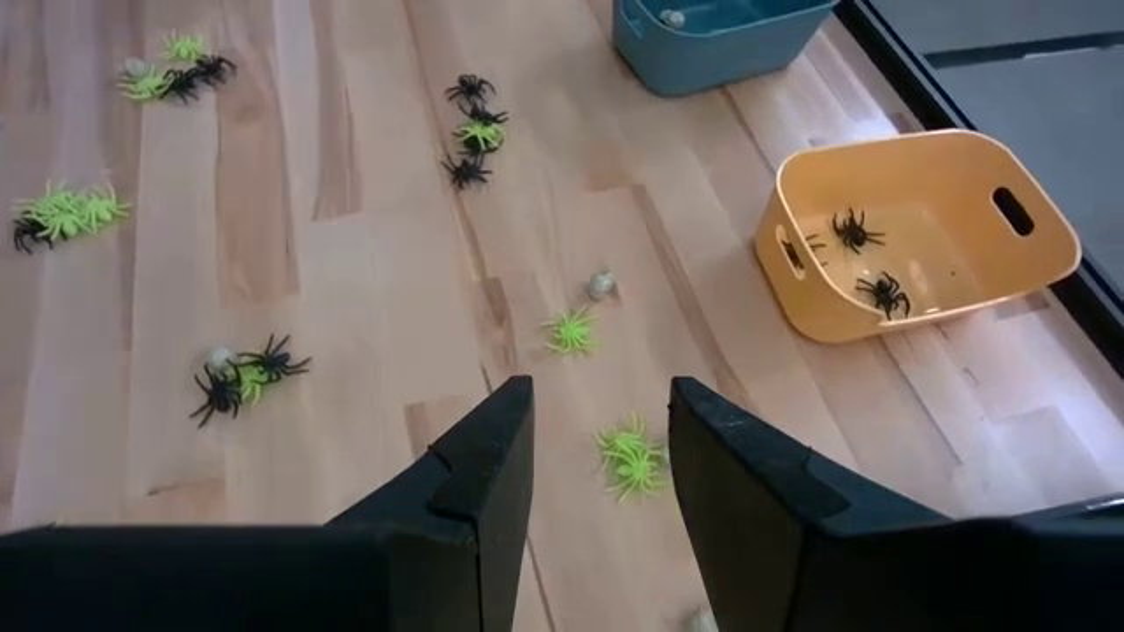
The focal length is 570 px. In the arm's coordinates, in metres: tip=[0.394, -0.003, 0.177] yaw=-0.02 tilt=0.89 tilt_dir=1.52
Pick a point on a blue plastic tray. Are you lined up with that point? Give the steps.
Blue plastic tray: pixel (743, 37)
Where the gripper would land if lowered vertically: (567, 547)
Offset right in the image ~ 0.117 m
Offset up in the image ~ 0.306 m
Image right, in the arm's axes = (cos(yaw), sin(yaw)) = (cos(-0.02), sin(-0.02)) = (1.000, -0.020)
Image up, in the arm's axes = (-sin(yaw), cos(yaw)) = (0.020, 1.000)
Move = offset right * image right + offset up * image up = 0.117 * (1.000, -0.020) + 0.306 * (0.020, 1.000) = (0.123, 0.304) m
Target = tip + move = (0.394, -0.003) + (0.123, 0.304) = (0.517, 0.301) m
Length of the move = sqrt(0.123**2 + 0.304**2) = 0.328 m
Lined up (within 0.02 m)? 0.328 >= 0.02, so no
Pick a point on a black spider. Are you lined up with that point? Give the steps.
Black spider: pixel (852, 230)
Where the gripper would land if lowered vertically: (567, 547)
Offset right in the image ~ 0.182 m
Offset up in the image ~ 0.187 m
Image right, in the arm's axes = (cos(yaw), sin(yaw)) = (cos(-0.02), sin(-0.02)) = (1.000, -0.020)
Image up, in the arm's axes = (-sin(yaw), cos(yaw)) = (0.020, 1.000)
Move = offset right * image right + offset up * image up = 0.182 * (1.000, -0.020) + 0.187 * (0.020, 1.000) = (0.186, 0.183) m
Target = tip + move = (0.394, -0.003) + (0.186, 0.183) = (0.580, 0.180) m
Length of the move = sqrt(0.186**2 + 0.183**2) = 0.261 m
Lined up (within 0.02 m)? 0.261 >= 0.02, so no
